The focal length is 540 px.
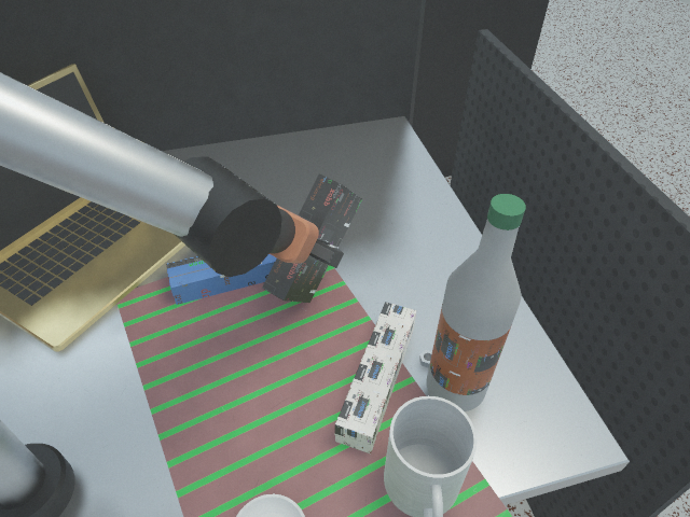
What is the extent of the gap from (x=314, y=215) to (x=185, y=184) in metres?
0.31

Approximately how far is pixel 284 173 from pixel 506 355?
517 mm

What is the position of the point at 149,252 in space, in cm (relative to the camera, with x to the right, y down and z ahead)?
(-30.4, -0.9, 83.7)

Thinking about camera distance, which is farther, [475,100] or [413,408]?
[475,100]

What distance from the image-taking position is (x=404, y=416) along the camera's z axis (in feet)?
1.85

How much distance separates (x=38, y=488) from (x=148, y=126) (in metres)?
0.66

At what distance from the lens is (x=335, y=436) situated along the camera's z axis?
2.053ft

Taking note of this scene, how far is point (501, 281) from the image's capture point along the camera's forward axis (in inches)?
20.31

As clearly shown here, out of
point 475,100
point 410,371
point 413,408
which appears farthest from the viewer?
point 475,100

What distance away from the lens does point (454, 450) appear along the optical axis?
0.59 m

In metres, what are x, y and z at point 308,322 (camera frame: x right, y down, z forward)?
(-0.051, 0.090, 0.758)

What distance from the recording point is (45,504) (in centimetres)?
55.2

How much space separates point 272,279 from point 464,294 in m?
0.27

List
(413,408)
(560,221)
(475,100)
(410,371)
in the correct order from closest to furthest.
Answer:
(413,408), (410,371), (560,221), (475,100)

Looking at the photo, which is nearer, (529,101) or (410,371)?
(410,371)

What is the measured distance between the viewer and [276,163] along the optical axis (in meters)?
1.02

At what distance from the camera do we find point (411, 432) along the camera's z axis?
604 mm

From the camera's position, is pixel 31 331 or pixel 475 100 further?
pixel 475 100

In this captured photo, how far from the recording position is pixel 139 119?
0.99 m

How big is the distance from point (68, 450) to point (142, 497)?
0.371 feet

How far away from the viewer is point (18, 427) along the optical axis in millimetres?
647

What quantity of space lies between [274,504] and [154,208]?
0.36m

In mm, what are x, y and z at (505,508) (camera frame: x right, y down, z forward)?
(173, 272, 584)
